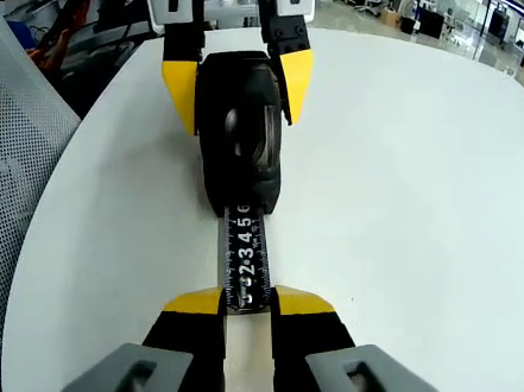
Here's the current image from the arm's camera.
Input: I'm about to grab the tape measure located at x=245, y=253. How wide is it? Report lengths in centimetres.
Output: 2
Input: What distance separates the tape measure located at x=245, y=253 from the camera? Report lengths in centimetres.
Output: 13
